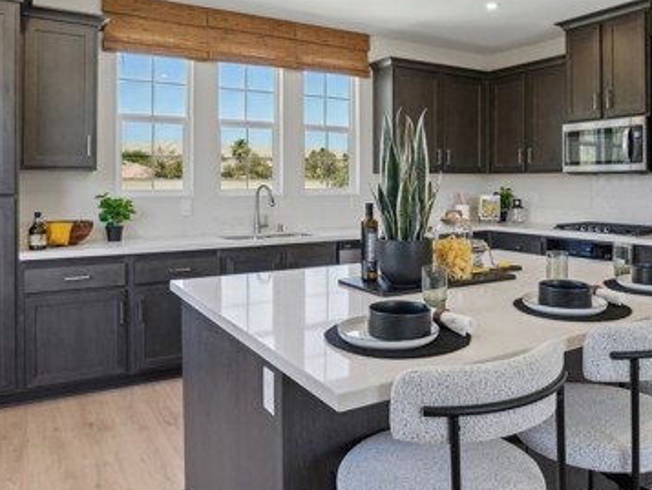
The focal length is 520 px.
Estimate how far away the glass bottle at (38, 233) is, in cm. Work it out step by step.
Edge pixels: (37, 210), (37, 250)
Actual size: about 25.5 cm
Size in the image = 250 - 210 = 40 px
Depth = focal length * actual size / size in the image = 520 * 25.5 / 40 = 331.5 cm
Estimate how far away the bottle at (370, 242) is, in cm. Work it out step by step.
Edge pixels: (369, 202), (369, 281)
Actual size: about 33.7 cm
Size in the image = 281 - 202 = 79 px
Depth = focal length * actual size / size in the image = 520 * 33.7 / 79 = 221.8 cm
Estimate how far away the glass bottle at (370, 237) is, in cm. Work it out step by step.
Edge pixels: (370, 202), (369, 281)
Actual size: about 33.7 cm
Size in the image = sqrt((370 - 369)^2 + (281 - 202)^2) = 79 px
Depth = focal length * actual size / size in the image = 520 * 33.7 / 79 = 221.8 cm
